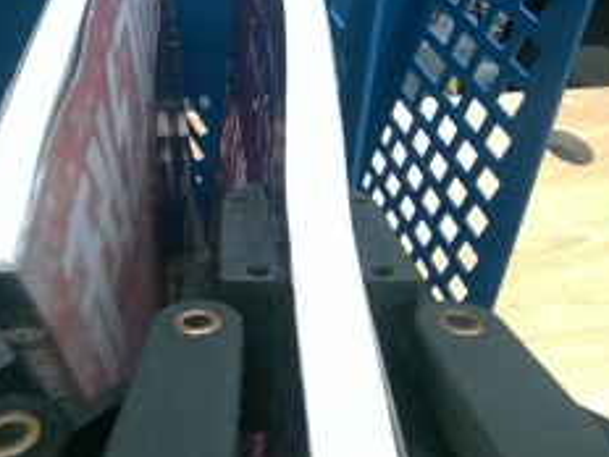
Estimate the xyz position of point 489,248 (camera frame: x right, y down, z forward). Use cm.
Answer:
(8.1, 0.8, 26.5)

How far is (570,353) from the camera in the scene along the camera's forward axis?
41.4cm

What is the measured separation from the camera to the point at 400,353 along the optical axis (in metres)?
0.079

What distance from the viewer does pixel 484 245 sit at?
0.268 m

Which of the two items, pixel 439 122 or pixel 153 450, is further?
pixel 439 122

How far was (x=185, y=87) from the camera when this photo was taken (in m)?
0.275

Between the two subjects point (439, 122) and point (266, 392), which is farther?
point (439, 122)

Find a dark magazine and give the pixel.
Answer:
[324,279]

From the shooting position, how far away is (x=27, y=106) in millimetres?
68

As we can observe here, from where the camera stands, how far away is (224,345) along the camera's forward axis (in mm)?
67

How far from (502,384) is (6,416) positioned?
54 millimetres

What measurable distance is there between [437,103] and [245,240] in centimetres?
22.0

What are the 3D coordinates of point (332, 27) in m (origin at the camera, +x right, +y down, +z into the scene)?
(0.009, -0.069, 0.195)

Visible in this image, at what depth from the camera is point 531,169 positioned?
0.236 meters

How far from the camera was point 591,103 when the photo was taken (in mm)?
641

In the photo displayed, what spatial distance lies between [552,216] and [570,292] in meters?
0.078

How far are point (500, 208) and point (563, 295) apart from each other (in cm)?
22.6

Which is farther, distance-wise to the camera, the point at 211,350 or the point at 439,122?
the point at 439,122
